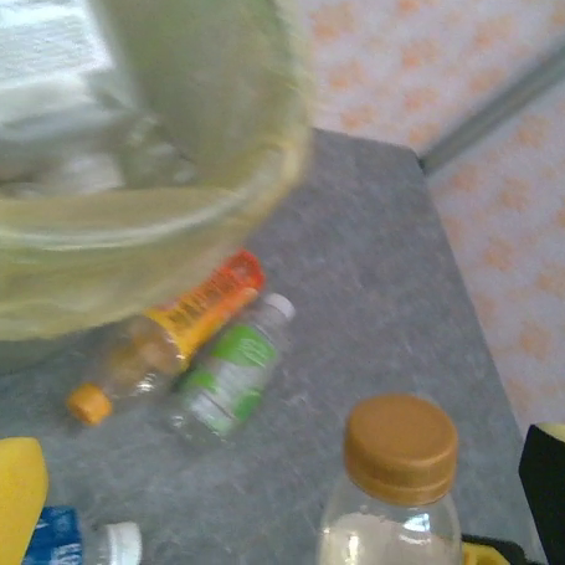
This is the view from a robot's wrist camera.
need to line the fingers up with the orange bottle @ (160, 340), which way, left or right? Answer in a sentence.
Relative to my fingers, the orange bottle @ (160, 340) is on my left.
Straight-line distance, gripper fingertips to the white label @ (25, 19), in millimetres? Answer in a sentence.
The distance separating the white label @ (25, 19) from the fingertips is 232 mm.
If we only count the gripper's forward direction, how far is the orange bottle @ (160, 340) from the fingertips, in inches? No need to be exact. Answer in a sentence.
Along the tool axis, the orange bottle @ (160, 340) sits beyond the tool tip by 10 in.
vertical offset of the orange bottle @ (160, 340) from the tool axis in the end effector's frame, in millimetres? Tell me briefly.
You'd move 150 mm down.
